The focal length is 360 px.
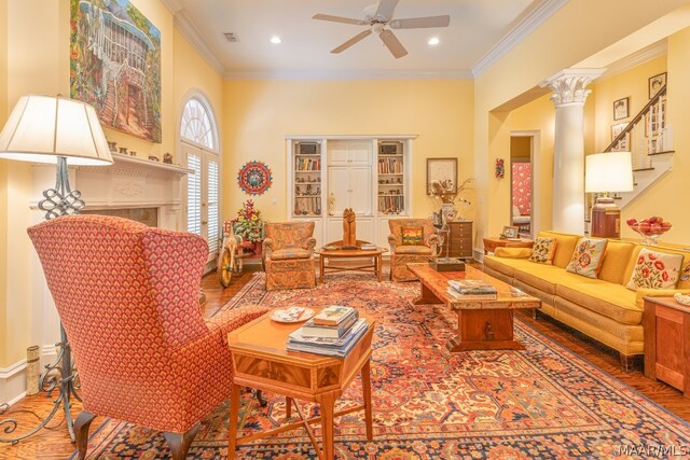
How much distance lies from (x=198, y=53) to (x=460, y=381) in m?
5.86

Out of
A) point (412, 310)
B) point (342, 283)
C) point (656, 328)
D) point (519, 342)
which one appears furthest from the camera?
point (342, 283)

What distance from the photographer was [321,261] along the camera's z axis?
529cm

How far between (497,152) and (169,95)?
17.8ft

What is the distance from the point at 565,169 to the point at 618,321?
273cm

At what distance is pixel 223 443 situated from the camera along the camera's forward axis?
1812 millimetres

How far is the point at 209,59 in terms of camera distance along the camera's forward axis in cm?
609

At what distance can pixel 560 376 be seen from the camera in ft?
8.19

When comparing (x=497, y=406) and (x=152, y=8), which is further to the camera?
(x=152, y=8)

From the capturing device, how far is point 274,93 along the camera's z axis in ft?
23.1

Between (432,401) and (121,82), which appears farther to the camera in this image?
(121,82)

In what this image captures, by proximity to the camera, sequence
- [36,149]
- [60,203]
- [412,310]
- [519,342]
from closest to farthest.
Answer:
[36,149], [60,203], [519,342], [412,310]

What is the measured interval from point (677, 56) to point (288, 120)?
235 inches

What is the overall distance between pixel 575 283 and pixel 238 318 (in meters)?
2.94

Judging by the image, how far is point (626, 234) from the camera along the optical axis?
5766mm

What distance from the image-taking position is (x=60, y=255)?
4.70 ft

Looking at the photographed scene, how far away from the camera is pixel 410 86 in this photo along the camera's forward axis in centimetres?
714

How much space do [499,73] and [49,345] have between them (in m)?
6.76

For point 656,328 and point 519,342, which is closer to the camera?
point 656,328

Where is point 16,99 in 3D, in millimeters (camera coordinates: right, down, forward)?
(-1978, -786, 2176)

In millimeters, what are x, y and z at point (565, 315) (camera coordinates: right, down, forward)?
(1948, 753, 3191)

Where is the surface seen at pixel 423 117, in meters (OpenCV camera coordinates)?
(1.56, -2.23, 7.19)

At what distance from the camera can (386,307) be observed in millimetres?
4117
